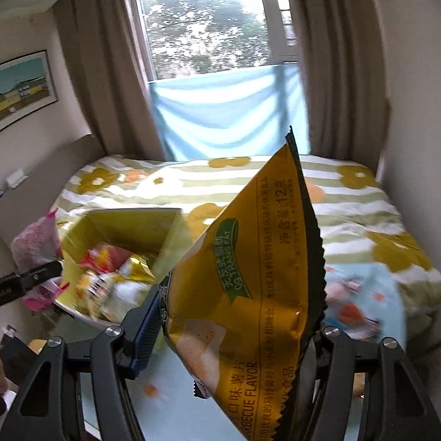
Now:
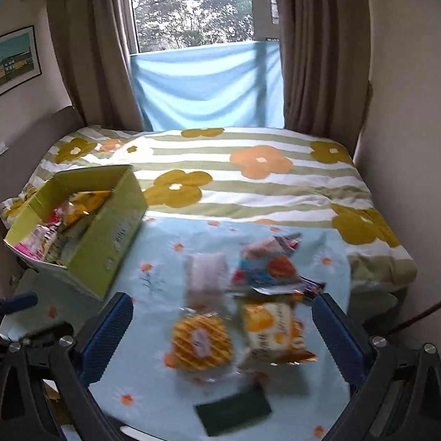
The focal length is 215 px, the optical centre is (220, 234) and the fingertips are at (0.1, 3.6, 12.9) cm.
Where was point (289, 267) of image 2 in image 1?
[355, 312]
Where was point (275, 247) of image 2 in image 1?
[344, 295]
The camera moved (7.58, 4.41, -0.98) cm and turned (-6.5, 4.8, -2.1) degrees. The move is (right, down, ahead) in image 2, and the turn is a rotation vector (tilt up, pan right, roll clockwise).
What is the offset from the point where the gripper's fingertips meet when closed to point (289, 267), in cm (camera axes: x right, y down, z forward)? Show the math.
Match in image 1: (355, 312)
Lens distortion: too large to triangulate
Estimated depth ≈ 28.1 cm
Right of the camera ≈ 9.4 cm
Down from the camera ≈ 4.5 cm
From the fingertips = (right, down, depth) − fingertips = (9.4, 4.5, 28.1) − (0.1, 3.6, 12.9) = (9.3, 0.9, 15.2) cm
Between the fingers? no
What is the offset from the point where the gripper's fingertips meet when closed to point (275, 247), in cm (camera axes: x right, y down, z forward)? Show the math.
Match in image 1: (344, 295)
Lens distortion: too large to triangulate
Estimated depth ≈ 30.2 cm
Right of the camera ≈ 7.9 cm
Down from the camera ≈ 1.9 cm
From the fingertips = (right, down, depth) − fingertips = (7.9, 1.9, 30.2) − (0.1, 3.6, 12.9) = (7.8, -1.7, 17.3) cm
Between the fingers? no
